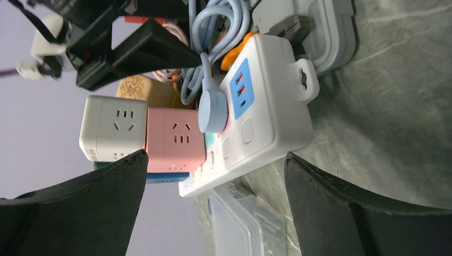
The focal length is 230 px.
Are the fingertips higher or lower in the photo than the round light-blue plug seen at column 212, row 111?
Lower

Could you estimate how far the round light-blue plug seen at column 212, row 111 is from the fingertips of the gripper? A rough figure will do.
Approximately 2 inches

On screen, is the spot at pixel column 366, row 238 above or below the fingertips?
Below

